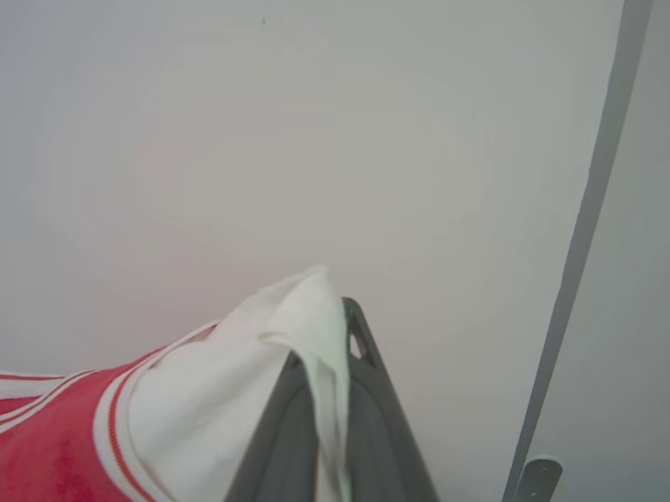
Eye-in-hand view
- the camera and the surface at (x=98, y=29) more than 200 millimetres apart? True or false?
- True.
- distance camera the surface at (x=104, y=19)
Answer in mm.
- 345 millimetres.
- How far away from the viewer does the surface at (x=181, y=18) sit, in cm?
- 34.2 centimetres.
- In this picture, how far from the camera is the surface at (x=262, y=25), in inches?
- 13.3 inches.
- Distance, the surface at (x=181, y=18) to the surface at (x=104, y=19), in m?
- 0.075 metres.
